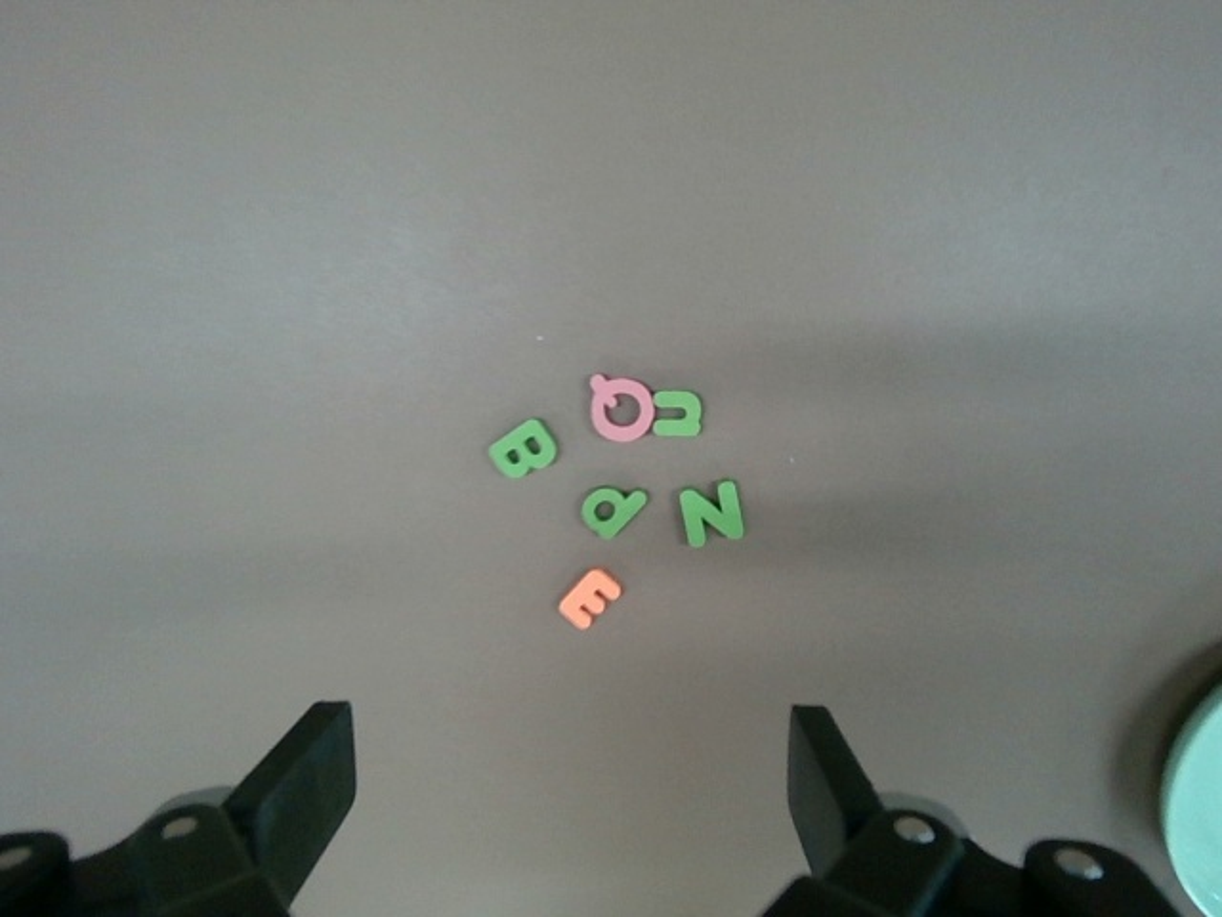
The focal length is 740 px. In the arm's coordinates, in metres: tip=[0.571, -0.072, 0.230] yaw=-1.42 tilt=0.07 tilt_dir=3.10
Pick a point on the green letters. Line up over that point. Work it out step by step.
Green letters: pixel (631, 503)
Where the gripper would land: (604, 512)
Gap right in the picture ≈ 0.014 m
Gap up in the picture ≈ 0.006 m
Picture right, in the arm's axes = (cos(yaw), sin(yaw)) = (cos(-1.42), sin(-1.42)) = (0.150, -0.989)
Picture up, in the arm's axes = (-sin(yaw), cos(yaw)) = (0.989, 0.150)
Move = gap right × picture right + gap up × picture up = 0.014 × (0.150, -0.989) + 0.006 × (0.989, 0.150) = (0.008, -0.013) m
Goal = tip + move = (0.571, -0.072) + (0.008, -0.013) = (0.579, -0.085) m
Length of the move = √(0.008² + (-0.013)²) = 0.015 m
Lined up to begin with (within 0.02 m)? 0.015 < 0.02, so yes
